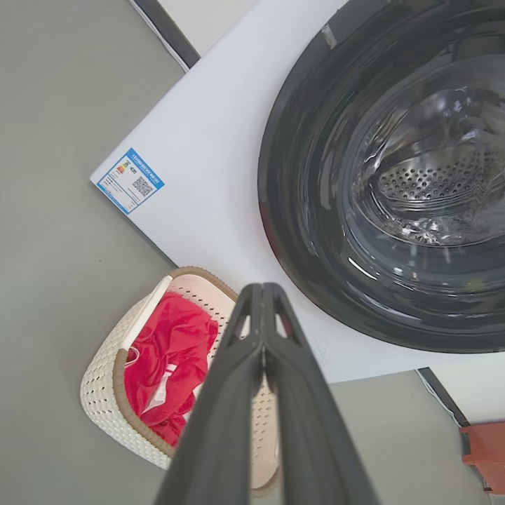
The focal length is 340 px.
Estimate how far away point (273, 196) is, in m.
0.441
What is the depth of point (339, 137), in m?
0.392
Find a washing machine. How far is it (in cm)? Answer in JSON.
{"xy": [488, 181], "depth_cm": 42.2}
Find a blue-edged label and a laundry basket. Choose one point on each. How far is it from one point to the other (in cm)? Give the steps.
Blue-edged label: pixel (130, 183), depth ~ 53.0 cm
Laundry basket: pixel (189, 281), depth ~ 49.4 cm
Offset across the image ~ 17.8 cm
Depth offset = 53.0 - 49.4 = 3.6 cm
Distance = sqrt(offset across the image**2 + depth offset**2) = sqrt(17.8**2 + 3.6**2) = 18.2 cm
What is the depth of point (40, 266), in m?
0.468
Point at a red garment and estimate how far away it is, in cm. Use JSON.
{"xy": [176, 337], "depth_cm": 47.7}
